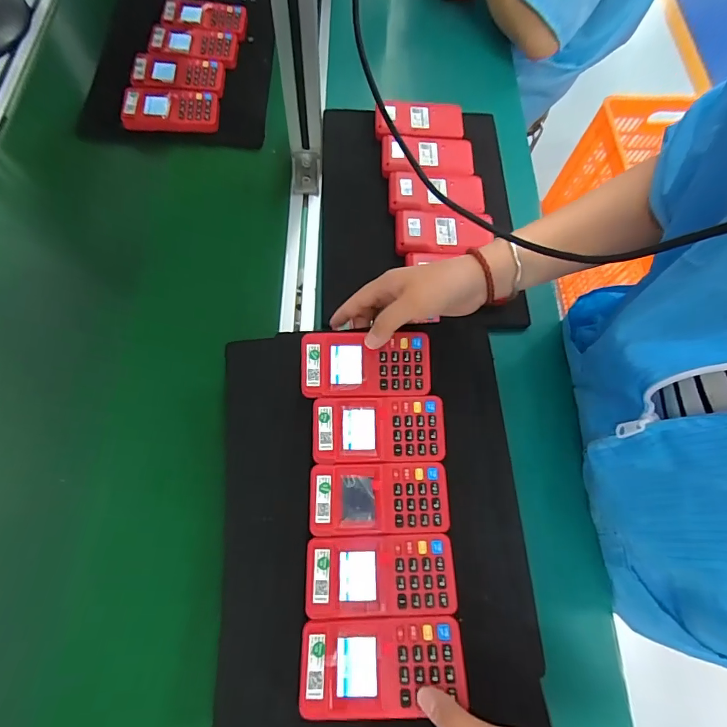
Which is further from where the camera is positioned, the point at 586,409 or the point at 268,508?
the point at 586,409

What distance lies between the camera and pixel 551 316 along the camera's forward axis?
1.605ft

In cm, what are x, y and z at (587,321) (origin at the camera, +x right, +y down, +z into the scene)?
(23.9, -4.5, 44.4)

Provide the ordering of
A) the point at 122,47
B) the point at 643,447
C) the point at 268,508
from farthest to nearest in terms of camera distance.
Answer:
the point at 122,47, the point at 268,508, the point at 643,447

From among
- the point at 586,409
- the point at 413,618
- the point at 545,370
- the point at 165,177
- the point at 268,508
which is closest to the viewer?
the point at 413,618

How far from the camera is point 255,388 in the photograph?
0.419 meters

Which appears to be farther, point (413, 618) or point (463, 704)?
point (413, 618)

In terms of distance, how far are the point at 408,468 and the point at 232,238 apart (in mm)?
516

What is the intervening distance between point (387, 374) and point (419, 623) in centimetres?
20.6

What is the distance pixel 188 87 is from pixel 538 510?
725 millimetres

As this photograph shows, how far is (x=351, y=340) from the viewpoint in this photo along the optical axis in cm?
39.8

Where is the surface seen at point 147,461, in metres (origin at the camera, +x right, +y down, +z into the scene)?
(-0.294, 0.133, 0.565)

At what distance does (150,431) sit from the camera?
1.876ft

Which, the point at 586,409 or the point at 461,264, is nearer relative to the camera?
the point at 461,264

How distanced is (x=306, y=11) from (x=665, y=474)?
3.230 ft

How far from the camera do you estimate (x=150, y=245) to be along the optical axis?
68.4 cm

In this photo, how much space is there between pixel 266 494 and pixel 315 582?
8.9cm

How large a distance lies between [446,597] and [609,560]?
16.2cm

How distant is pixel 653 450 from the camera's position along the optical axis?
282 mm

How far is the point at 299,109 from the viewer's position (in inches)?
19.80

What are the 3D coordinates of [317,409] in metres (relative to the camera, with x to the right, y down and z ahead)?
(-0.042, 0.042, 0.387)

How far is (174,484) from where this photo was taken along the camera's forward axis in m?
0.572

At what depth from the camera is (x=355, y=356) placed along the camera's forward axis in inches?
15.56
